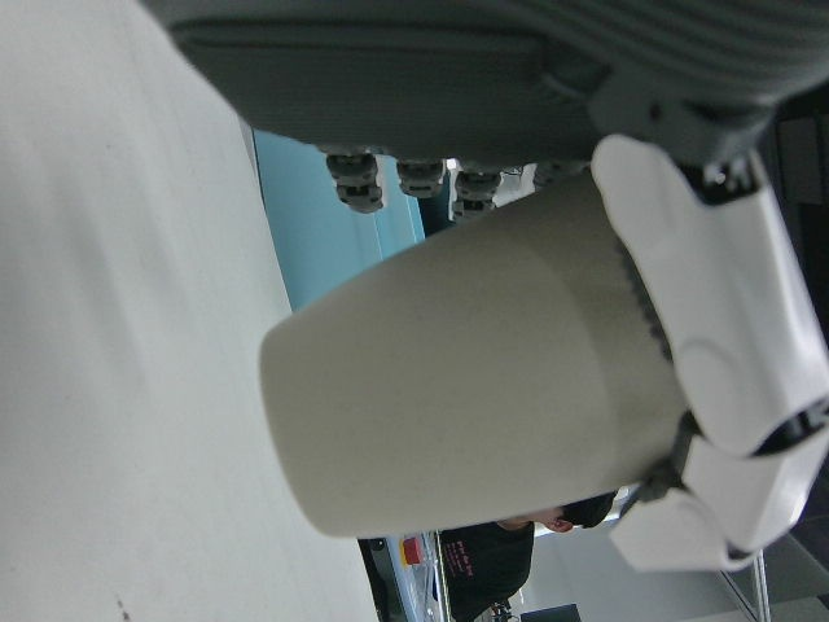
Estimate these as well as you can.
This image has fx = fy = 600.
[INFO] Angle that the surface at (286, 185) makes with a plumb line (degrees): 2°
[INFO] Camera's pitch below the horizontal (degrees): 6°
